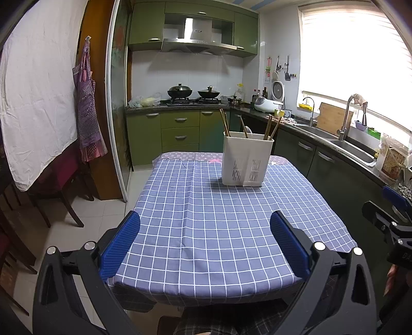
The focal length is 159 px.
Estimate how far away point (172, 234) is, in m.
0.316
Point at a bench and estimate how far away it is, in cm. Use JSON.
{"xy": [206, 232], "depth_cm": 33.0}
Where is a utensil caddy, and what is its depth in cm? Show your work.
Position in the image: (247, 161)
Edge pixels: (245, 186), (249, 133)
Size in the image = √((249 - 245)² + (186 - 133)²) = 53 px
Physical size ≈ 16.3 cm
Distance from the camera = focal length × physical size / size in the image = 159 × 16.3 / 53 = 48.9 cm
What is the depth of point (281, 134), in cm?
114.7
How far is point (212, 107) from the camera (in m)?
1.834
